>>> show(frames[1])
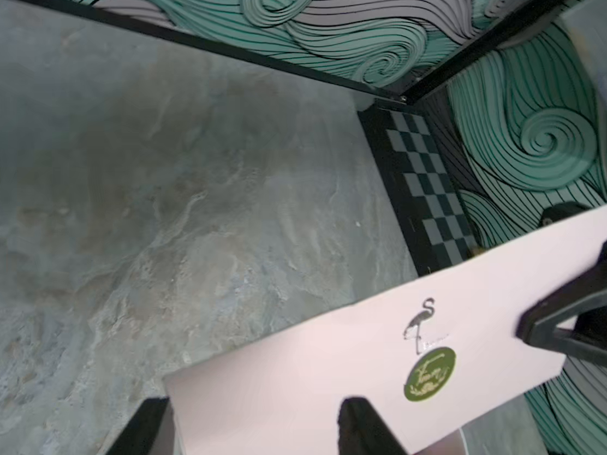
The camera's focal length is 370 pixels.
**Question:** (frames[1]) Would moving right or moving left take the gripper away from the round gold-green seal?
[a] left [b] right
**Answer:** [a] left

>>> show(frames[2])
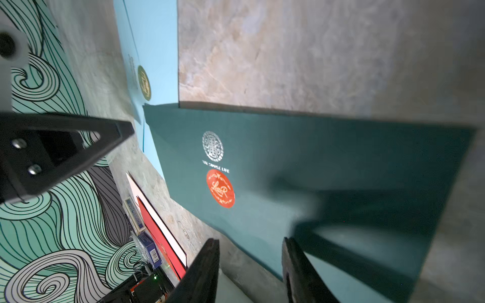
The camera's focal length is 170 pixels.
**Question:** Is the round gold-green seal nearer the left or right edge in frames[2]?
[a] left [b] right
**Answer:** [a] left

